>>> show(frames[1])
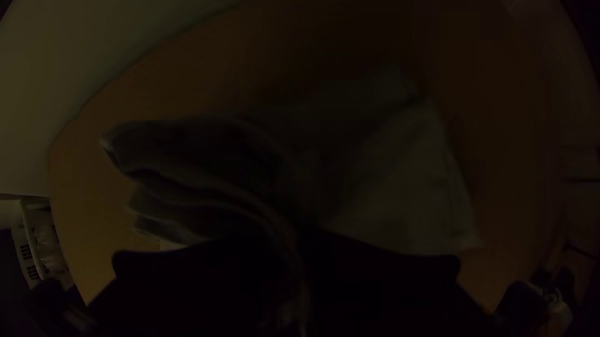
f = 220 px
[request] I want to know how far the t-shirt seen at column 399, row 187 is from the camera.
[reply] approx. 14.5 centimeters
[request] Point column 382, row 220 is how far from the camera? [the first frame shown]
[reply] approx. 14.4 centimeters
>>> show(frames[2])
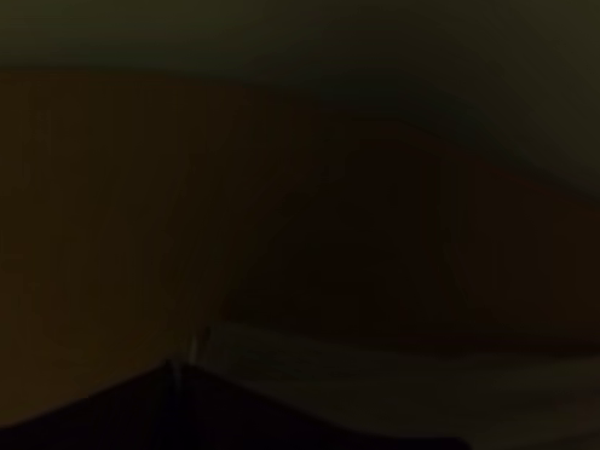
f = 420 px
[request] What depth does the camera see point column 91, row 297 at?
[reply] approx. 16.9 centimeters
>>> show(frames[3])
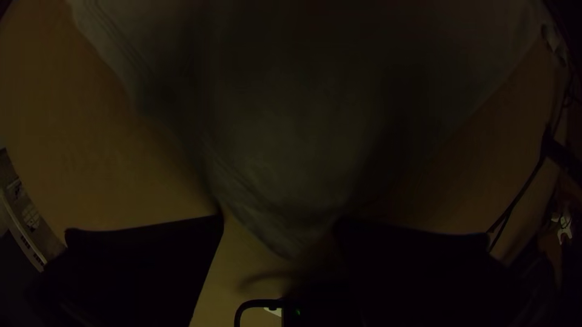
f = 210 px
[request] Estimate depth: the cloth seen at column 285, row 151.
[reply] approx. 9.6 centimeters
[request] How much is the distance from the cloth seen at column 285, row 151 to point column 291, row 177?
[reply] approx. 1.4 centimeters
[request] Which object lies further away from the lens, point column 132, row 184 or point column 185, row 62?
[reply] point column 132, row 184
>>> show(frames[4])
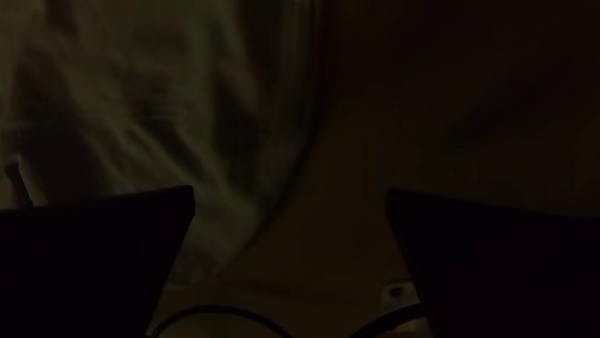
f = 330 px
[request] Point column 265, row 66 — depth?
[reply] approx. 11.6 centimeters
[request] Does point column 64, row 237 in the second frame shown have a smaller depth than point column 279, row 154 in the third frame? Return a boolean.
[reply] false
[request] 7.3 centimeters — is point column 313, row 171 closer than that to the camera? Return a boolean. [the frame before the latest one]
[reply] false
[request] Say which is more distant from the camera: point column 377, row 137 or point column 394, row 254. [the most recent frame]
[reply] point column 394, row 254
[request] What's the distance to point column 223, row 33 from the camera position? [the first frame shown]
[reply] approx. 22.1 centimeters
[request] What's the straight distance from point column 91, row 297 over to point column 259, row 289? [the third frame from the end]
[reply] approx. 8.0 centimeters
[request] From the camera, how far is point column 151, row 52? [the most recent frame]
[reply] approx. 12.2 centimeters
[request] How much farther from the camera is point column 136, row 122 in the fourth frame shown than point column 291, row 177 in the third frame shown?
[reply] 3.9 centimeters
